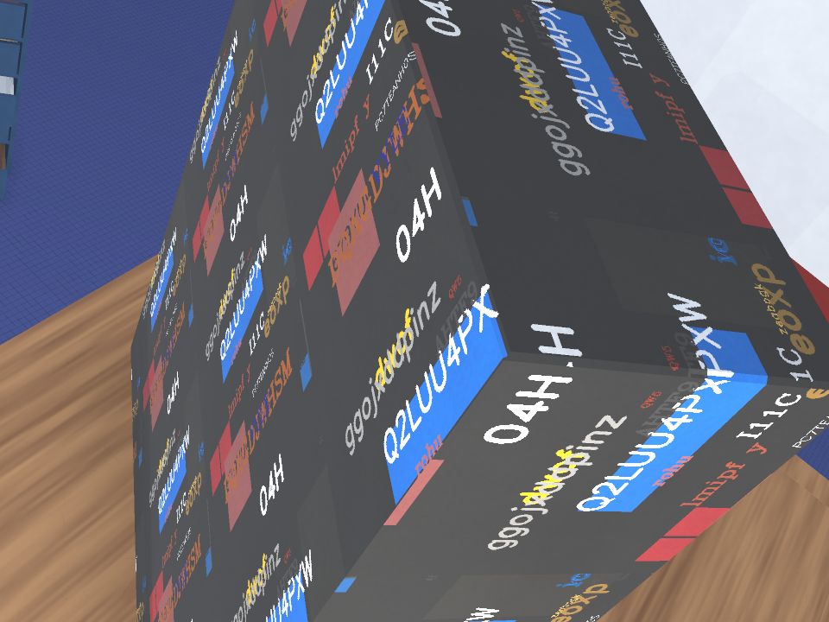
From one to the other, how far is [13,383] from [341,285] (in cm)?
21.6

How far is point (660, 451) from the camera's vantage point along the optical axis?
0.457 ft

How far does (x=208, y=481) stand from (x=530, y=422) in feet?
0.43

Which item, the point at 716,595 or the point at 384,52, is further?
the point at 716,595

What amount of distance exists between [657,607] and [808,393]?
0.27 m

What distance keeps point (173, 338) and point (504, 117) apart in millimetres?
174

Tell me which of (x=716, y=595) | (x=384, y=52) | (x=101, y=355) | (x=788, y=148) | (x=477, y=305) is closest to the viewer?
(x=477, y=305)

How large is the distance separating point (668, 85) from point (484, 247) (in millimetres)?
70

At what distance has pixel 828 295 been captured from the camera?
1.53m

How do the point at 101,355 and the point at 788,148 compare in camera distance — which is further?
the point at 788,148

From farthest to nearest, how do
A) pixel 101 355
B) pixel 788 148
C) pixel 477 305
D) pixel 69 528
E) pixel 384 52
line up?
pixel 788 148
pixel 101 355
pixel 69 528
pixel 384 52
pixel 477 305

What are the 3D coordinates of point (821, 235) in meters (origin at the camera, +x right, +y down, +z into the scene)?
(1.204, -0.223, 2.905)

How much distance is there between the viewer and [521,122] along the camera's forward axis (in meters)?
0.15

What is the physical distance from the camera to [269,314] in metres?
0.20

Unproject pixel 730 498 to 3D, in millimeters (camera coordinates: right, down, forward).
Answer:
(50, 30, 157)

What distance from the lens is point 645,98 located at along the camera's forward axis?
6.65 inches

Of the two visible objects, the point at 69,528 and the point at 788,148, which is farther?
the point at 788,148

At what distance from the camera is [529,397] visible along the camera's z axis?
12.1cm

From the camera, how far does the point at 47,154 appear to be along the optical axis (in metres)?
2.57

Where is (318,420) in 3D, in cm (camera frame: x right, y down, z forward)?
(-1.7, 1.9, 17.0)

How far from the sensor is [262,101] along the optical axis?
226 millimetres

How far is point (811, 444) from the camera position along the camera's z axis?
3.02 metres

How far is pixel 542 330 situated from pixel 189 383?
168mm
